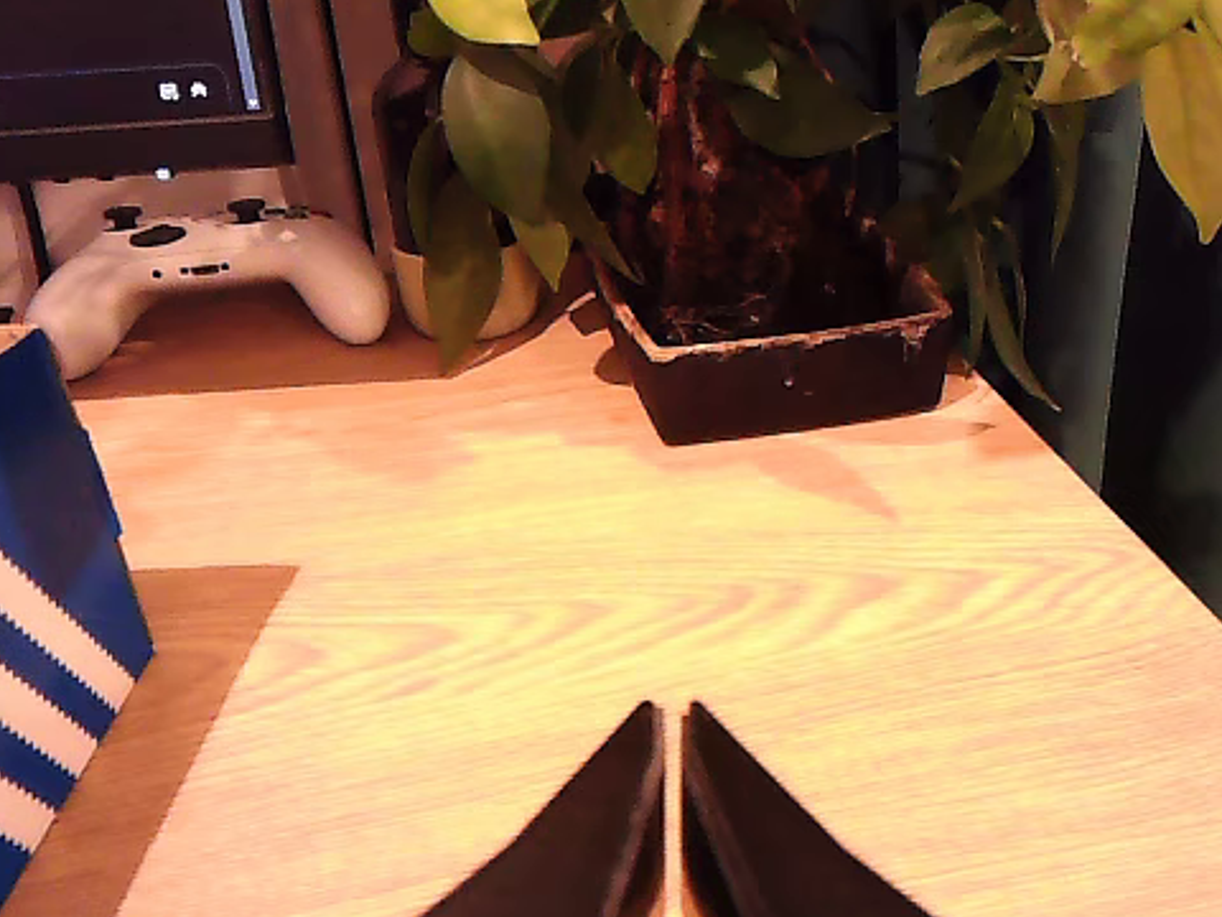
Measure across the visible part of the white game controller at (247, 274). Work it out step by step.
Real size ≈ 15.0 cm
Edges: (35, 300), (373, 259)
Apparent size = √((373 - 35)² + (300 - 259)²) = 340 px
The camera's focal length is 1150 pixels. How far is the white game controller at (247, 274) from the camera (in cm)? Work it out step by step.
Distance = focal length × real size / apparent size = 1150 × 15.0 / 340 = 50.7 cm
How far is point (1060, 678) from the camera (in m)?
0.332
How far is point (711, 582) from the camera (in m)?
0.378
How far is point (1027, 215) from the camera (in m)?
0.513
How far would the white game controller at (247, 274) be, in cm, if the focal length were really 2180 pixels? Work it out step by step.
Distance = focal length × real size / apparent size = 2180 × 15.0 / 340 = 96.2 cm
